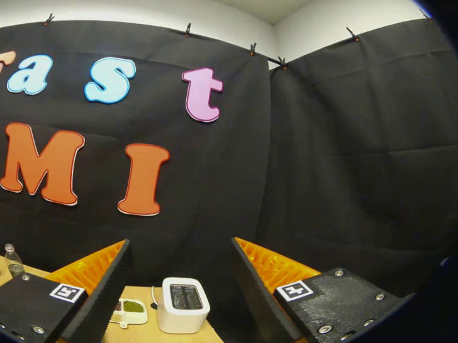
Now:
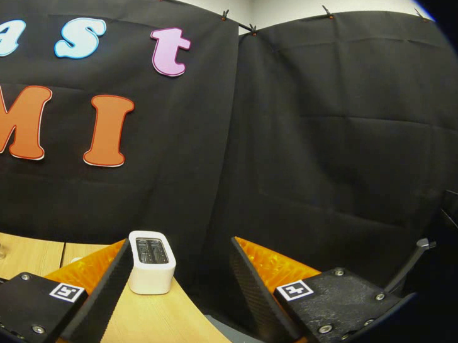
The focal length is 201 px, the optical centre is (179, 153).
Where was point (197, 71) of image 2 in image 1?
[231, 114]
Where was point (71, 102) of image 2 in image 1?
[104, 150]
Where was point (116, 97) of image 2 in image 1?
[150, 146]
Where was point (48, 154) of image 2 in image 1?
[81, 201]
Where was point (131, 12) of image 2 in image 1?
[159, 51]
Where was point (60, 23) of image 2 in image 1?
[88, 62]
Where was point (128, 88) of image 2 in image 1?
[162, 136]
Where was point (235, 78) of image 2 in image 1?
[270, 118]
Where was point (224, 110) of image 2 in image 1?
[261, 153]
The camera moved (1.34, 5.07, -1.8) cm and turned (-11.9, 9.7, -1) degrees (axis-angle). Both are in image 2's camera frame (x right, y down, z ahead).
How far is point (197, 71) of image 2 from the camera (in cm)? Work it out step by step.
Same point in image 1: (231, 114)
Lens distortion: too large to triangulate
Depth ≈ 81.4 cm
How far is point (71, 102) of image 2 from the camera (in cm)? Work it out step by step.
Same point in image 1: (104, 150)
Lens distortion: too large to triangulate
Depth ≈ 61.3 cm
